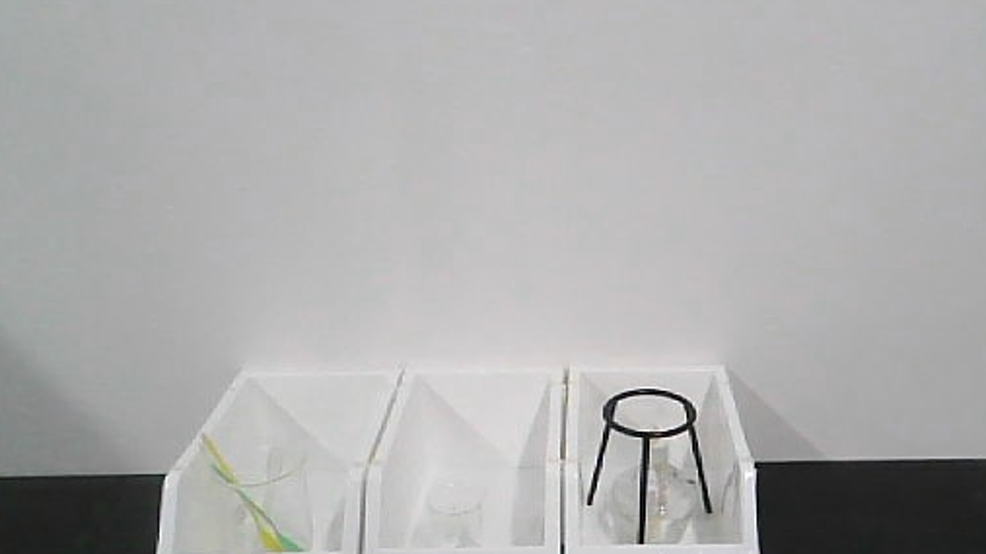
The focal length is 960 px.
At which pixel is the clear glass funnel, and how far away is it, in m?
(281, 506), 0.908 m
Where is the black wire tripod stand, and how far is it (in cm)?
(646, 415), 94.5 cm
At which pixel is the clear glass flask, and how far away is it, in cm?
(673, 502), 87.4 cm
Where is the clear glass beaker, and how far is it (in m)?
(454, 504), 0.902 m
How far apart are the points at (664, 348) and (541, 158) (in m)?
0.220
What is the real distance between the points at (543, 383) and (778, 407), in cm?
23.7
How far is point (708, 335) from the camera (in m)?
0.927
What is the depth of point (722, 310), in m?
0.921
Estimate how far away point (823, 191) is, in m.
0.874
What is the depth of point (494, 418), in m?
0.945
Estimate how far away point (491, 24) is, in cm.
80.8
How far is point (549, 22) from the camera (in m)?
0.807
